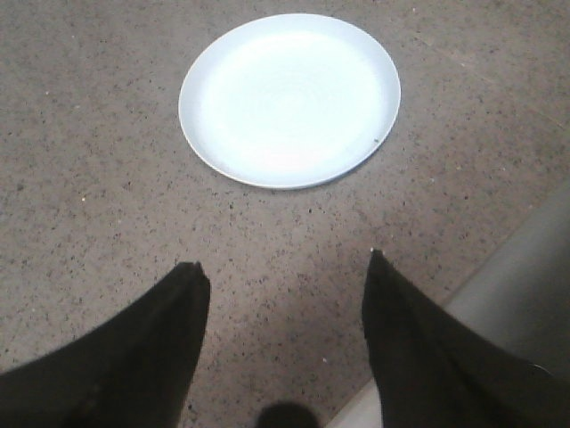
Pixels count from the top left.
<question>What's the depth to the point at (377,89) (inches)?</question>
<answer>Approximately 14.5 inches</answer>
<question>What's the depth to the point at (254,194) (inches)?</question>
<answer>Approximately 13.4 inches</answer>
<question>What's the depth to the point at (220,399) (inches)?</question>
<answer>Approximately 10.9 inches</answer>
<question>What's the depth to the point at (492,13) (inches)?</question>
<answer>Approximately 15.8 inches</answer>
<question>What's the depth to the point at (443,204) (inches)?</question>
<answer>Approximately 12.6 inches</answer>
